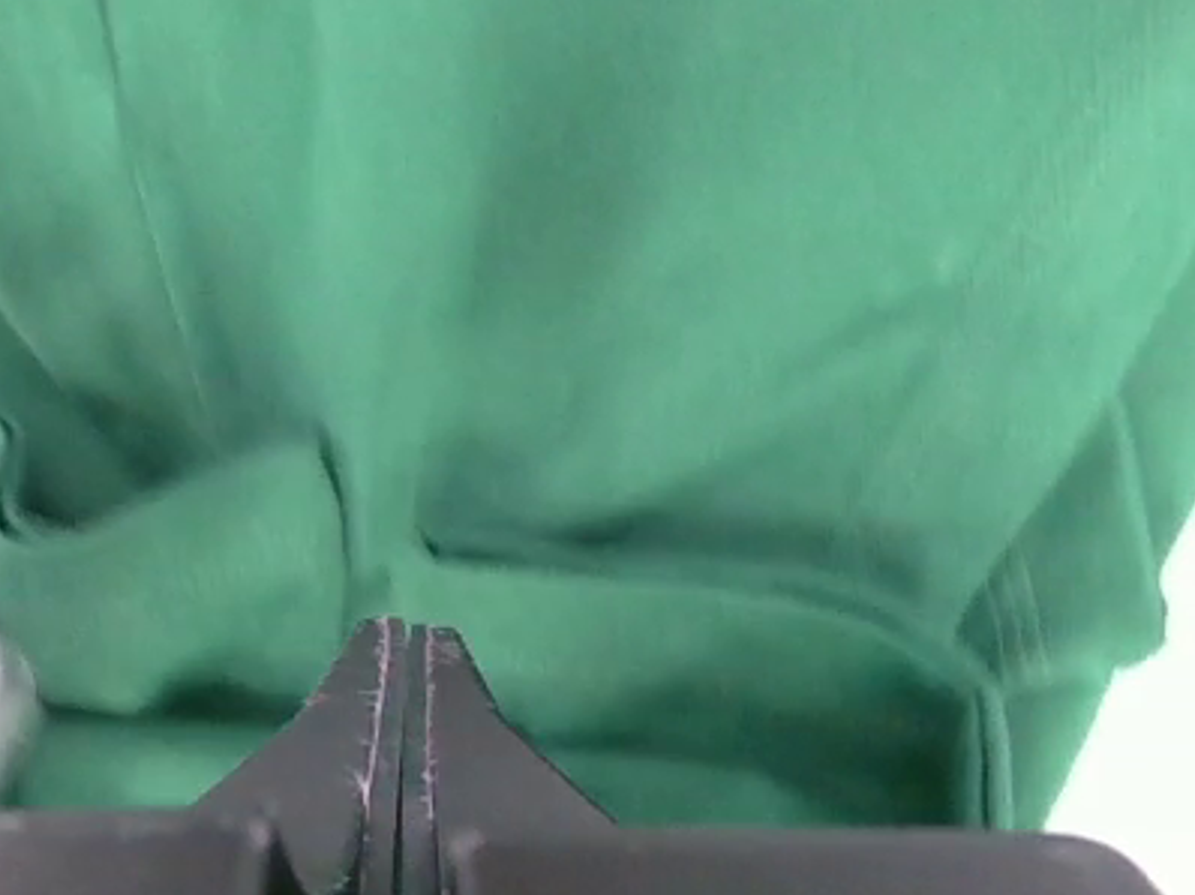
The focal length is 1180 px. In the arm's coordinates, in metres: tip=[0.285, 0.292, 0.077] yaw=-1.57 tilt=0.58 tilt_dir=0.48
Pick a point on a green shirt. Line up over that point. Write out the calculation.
Green shirt: at (698, 247)
Going straight down, the gripper lands at: (498, 527)
Gap right in the picture ~ 0.028 m
Gap up in the picture ~ 0.046 m
Picture right, in the arm's axes = (cos(yaw), sin(yaw)) = (cos(-1.57), sin(-1.57)) = (0.001, -1.000)
Picture up, in the arm's axes = (-sin(yaw), cos(yaw)) = (1.000, 0.001)
Move = gap right * picture right + gap up * picture up = 0.028 * (0.001, -1.000) + 0.046 * (1.000, 0.001) = (0.046, -0.028) m
Goal = tip + move = (0.285, 0.292) + (0.046, -0.028) = (0.331, 0.264) m
Length of the move = sqrt(0.046**2 + (-0.028)**2) = 0.054 m
Lined up before moving (within 0.02 m)? 0.054 >= 0.02, so no
